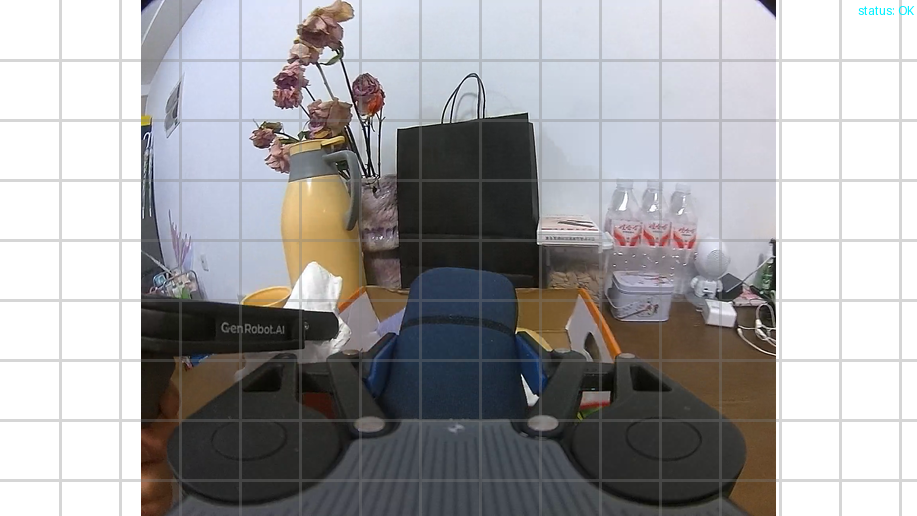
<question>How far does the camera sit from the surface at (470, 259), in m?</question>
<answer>0.520 metres</answer>
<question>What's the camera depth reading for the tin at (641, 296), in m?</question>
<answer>0.407 metres</answer>
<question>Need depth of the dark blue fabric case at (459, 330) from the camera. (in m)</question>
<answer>0.130 metres</answer>
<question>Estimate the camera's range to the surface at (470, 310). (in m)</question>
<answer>0.141 metres</answer>
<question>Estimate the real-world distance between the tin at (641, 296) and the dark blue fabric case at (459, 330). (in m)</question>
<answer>0.404 metres</answer>
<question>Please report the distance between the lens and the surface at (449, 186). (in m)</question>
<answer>0.500 metres</answer>
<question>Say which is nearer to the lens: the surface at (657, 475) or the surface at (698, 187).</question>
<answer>the surface at (657, 475)</answer>
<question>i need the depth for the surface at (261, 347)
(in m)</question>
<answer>0.095 metres</answer>
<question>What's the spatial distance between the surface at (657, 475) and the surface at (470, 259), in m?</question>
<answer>0.489 metres</answer>
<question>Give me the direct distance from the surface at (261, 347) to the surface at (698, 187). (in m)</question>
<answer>0.672 metres</answer>
